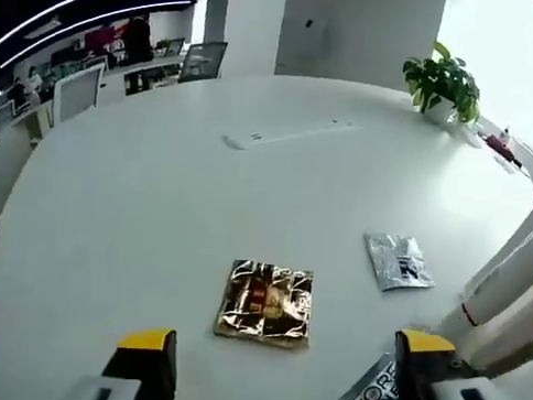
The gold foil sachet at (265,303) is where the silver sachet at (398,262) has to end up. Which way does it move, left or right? left
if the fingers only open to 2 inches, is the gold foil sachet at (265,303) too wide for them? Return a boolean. true
